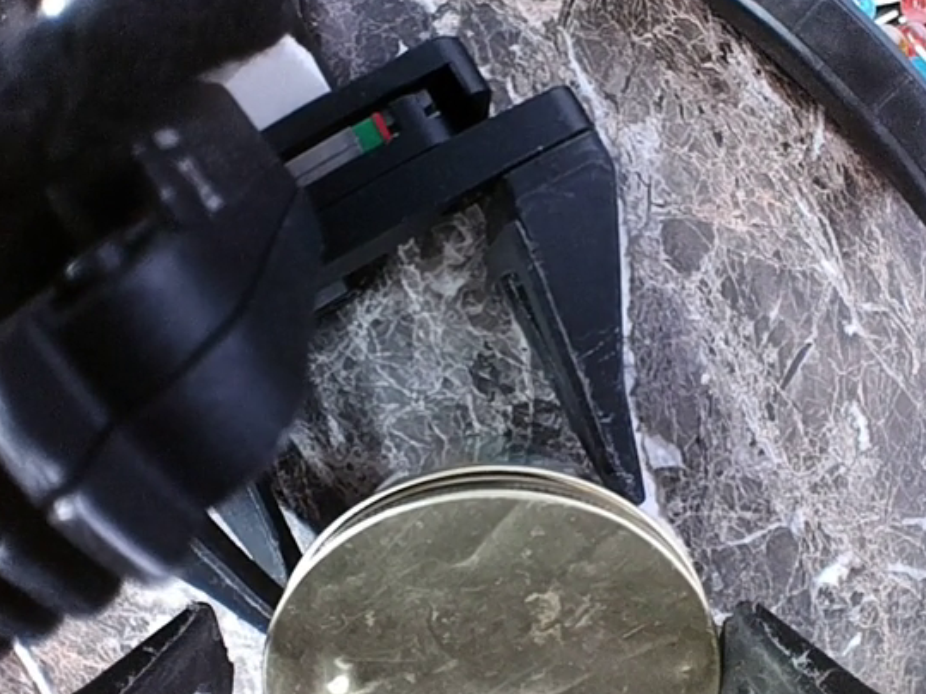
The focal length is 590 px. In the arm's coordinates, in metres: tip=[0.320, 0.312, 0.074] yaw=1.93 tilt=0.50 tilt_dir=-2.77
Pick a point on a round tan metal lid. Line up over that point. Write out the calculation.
Round tan metal lid: pixel (488, 619)
Where the gripper would land: (471, 645)
Gap right in the picture ≈ 0.002 m
Gap up in the picture ≈ 0.009 m
Picture right, in the arm's axes = (cos(yaw), sin(yaw)) = (cos(1.93), sin(1.93)) = (-0.352, 0.936)
Picture up, in the arm's axes = (-sin(yaw), cos(yaw)) = (-0.936, -0.352)
Move = gap right × picture right + gap up × picture up = 0.002 × (-0.352, 0.936) + 0.009 × (-0.936, -0.352) = (-0.009, -0.001) m
Goal = tip + move = (0.320, 0.312) + (-0.009, -0.001) = (0.311, 0.311) m
Length of the move = √((-0.009)² + (-0.001)²) = 0.009 m
Lined up to begin with (within 0.02 m)? 0.009 < 0.02, so yes
